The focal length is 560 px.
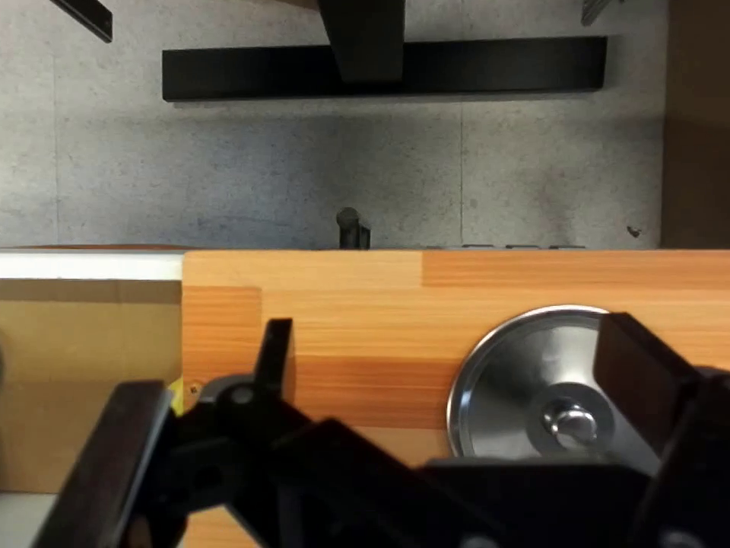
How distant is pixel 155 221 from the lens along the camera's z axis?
0.844 metres

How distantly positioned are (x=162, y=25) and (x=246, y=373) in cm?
74.9

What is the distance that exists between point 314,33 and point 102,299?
597 millimetres

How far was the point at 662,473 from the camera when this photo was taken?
8.5 centimetres

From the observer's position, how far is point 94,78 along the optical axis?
2.735 feet

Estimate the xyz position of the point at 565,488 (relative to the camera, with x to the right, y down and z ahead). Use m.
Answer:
(0.032, 0.035, 0.091)

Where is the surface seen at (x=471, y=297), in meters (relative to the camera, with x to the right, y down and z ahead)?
(0.045, 0.010, 0.238)

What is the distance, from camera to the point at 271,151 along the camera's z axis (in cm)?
83.0

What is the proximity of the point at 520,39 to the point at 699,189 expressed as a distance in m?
0.307

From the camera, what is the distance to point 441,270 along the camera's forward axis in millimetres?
238

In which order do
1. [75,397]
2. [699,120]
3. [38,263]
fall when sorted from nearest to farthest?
[38,263] < [75,397] < [699,120]

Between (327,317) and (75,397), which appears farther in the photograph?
(75,397)

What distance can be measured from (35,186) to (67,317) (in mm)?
622

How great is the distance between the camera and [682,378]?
12.6 cm

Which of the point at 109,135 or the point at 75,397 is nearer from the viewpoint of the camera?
the point at 75,397

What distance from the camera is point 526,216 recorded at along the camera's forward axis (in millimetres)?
820

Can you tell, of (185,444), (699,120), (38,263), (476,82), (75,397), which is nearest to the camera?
(185,444)

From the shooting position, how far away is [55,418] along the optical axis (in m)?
0.357

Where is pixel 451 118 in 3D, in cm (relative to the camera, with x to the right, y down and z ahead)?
(12.5, -22.7, 81.6)

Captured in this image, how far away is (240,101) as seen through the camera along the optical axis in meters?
0.826

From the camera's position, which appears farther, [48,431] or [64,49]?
[64,49]

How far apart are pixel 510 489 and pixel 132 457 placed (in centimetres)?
6.3

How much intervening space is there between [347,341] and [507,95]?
2.191 ft
